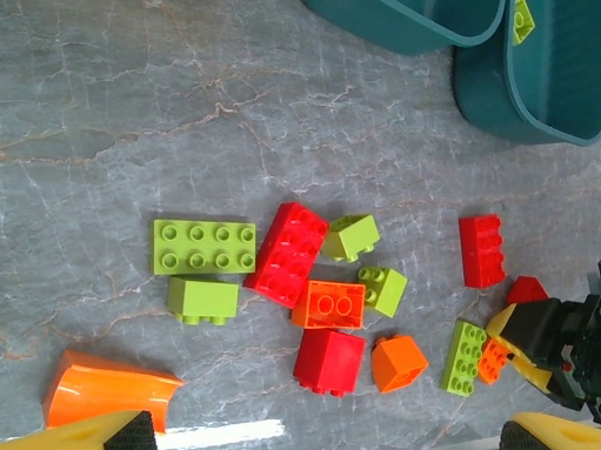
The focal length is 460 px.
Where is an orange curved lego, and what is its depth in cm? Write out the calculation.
Pixel: (89, 387)
Opposite edges: (51, 386), (165, 414)
Size in pixels = √((165 - 51)² + (414 - 386)²) = 117 px
Physical size ≈ 6.4 cm
Distance from the camera = focal length × physical size / size in pixels = 460 × 6.4 / 117 = 25.2 cm
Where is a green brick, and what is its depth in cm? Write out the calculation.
Pixel: (187, 248)
Opposite edges: (153, 247), (254, 247)
Size in pixels = 254 - 153 = 101 px
Physical size ≈ 6.2 cm
Distance from the camera = focal length × physical size / size in pixels = 460 × 6.2 / 101 = 28.2 cm
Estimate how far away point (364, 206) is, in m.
0.357
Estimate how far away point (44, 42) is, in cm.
23.6
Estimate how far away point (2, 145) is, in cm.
22.8
